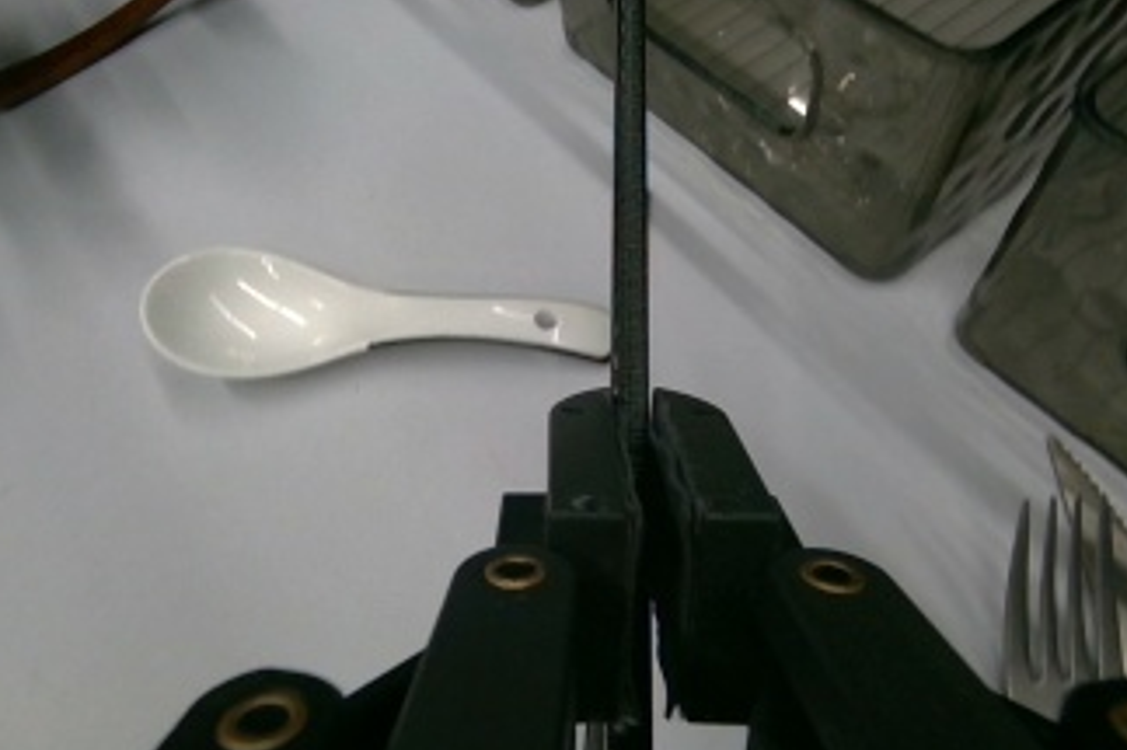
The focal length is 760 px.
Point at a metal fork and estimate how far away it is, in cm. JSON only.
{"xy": [1051, 664], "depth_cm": 16.3}
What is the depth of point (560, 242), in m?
0.234
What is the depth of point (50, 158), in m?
0.287
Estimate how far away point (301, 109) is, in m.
0.280
